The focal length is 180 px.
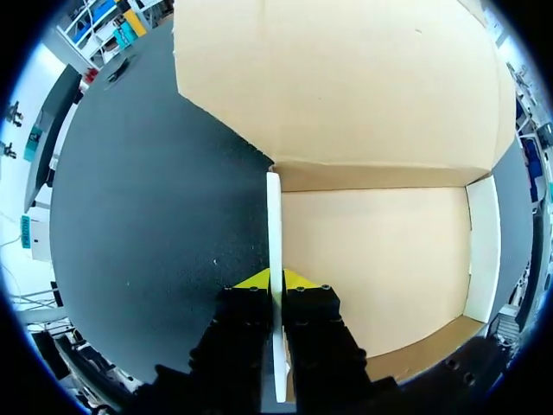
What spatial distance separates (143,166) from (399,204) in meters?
0.21

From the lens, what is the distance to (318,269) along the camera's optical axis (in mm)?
104

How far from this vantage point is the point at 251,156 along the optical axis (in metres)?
0.12

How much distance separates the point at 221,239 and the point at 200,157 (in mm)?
63

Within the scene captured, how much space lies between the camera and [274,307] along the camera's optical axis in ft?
0.28

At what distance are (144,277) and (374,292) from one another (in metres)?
0.18

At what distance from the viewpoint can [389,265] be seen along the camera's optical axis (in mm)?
100

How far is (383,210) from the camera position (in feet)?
0.35

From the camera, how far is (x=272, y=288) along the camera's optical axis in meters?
0.09

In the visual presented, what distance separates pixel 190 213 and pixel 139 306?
108mm

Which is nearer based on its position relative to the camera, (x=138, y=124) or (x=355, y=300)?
(x=355, y=300)

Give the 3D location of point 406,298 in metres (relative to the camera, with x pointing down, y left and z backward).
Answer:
(0.070, -0.093, -0.095)

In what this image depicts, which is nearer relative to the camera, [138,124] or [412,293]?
[412,293]

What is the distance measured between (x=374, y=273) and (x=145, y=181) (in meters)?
0.19

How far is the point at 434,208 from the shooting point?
0.10m

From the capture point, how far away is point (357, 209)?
0.357ft

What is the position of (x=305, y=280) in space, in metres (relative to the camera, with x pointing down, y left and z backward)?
(0.040, -0.014, -0.087)

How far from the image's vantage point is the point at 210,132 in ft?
0.42

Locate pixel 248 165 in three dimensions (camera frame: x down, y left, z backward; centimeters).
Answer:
(-2.5, 2.0, -12.2)

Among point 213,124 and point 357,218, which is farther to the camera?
point 213,124

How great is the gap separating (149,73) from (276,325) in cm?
31.7
